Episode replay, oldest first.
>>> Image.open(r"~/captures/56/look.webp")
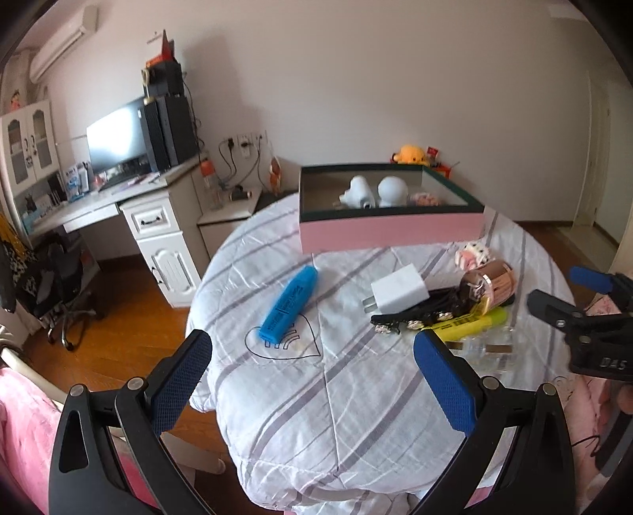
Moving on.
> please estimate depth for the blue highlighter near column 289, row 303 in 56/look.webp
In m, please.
0.235
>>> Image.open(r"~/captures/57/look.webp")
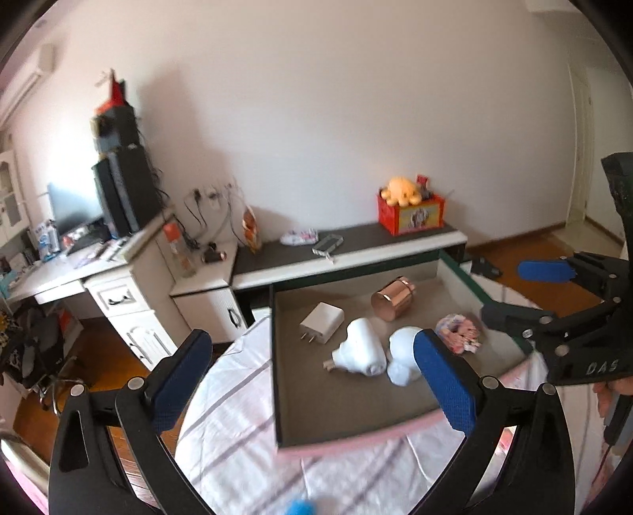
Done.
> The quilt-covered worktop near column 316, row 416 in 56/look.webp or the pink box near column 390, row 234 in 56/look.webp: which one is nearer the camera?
quilt-covered worktop
